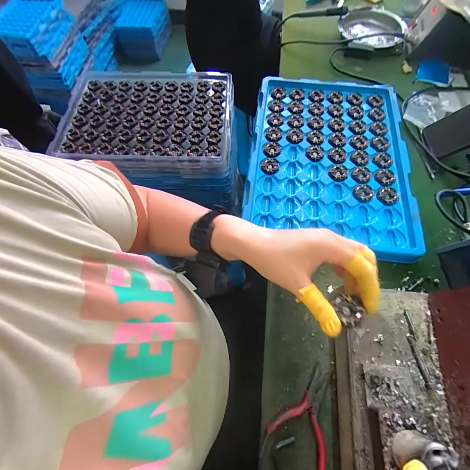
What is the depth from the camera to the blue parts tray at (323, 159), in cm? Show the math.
Edge pixels: (382, 86), (382, 261)
Actual span across the line of sight ≈ 32.1 cm
Span in pixels = 261 − 86 = 175 px
Focal length ≈ 240 px
Distance from the camera = focal length × actual span ÷ span in pixels = 240 × 32.1 ÷ 175 = 44.0 cm
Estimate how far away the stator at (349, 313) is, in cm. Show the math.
Edge pixels: (340, 293), (356, 326)
Actual span across the line of sight ≈ 3.4 cm
Span in pixels = √((356 − 340)² + (326 − 293)²) = 37 px
Distance from the camera = focal length × actual span ÷ span in pixels = 240 × 3.4 ÷ 37 = 22.1 cm
